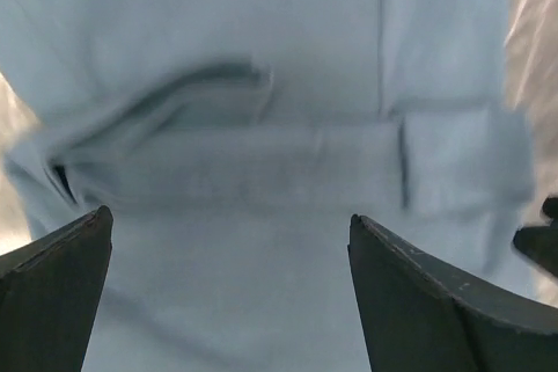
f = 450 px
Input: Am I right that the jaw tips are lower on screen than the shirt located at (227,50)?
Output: yes
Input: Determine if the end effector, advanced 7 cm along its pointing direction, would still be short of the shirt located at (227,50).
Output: yes
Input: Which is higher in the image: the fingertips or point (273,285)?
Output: the fingertips
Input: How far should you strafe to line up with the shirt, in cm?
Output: left: 0.6
